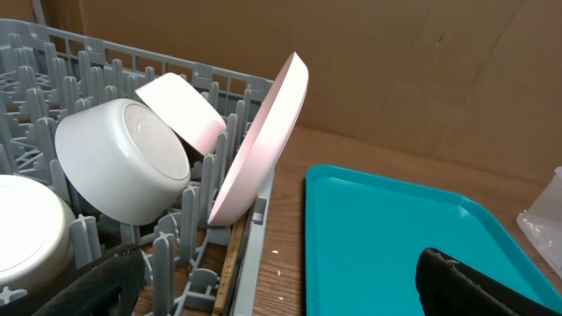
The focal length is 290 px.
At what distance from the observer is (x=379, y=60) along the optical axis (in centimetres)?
53.3

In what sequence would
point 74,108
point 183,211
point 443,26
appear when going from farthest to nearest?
point 443,26
point 74,108
point 183,211

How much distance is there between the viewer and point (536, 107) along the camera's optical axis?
556 millimetres

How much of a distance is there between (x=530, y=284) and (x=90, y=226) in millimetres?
474

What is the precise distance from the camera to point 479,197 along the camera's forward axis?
525 millimetres

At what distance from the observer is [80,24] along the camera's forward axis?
1.812 feet

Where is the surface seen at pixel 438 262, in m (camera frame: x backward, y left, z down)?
(-0.084, -0.046, 0.031)

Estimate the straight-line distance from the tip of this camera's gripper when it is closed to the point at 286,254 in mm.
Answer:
225

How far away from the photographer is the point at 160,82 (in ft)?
1.02

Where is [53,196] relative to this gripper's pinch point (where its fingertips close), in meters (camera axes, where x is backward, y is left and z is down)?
(-0.065, 0.129, -0.013)

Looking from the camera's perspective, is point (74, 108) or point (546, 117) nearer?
point (74, 108)

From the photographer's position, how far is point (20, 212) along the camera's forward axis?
149 mm

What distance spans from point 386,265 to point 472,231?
0.19 m

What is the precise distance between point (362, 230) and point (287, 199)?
0.344ft

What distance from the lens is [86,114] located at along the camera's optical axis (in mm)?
226

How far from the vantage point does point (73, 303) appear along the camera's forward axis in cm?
6.4

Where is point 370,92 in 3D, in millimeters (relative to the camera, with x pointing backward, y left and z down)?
(-567, -175, -132)

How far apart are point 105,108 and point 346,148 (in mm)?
435

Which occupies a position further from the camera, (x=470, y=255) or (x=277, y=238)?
(x=470, y=255)

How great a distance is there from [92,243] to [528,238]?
0.57 metres

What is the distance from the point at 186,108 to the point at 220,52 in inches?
11.28

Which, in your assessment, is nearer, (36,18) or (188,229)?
(188,229)

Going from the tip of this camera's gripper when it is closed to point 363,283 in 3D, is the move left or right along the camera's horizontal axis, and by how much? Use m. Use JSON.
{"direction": "right", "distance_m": 0.086}

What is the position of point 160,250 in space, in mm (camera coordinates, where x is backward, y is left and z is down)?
(-175, 75, 57)

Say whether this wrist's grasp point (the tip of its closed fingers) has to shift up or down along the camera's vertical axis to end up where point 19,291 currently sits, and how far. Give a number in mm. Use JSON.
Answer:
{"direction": "down", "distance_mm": 28}

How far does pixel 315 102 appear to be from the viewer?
0.59 metres

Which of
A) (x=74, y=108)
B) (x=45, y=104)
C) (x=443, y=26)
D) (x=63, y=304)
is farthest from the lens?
(x=443, y=26)
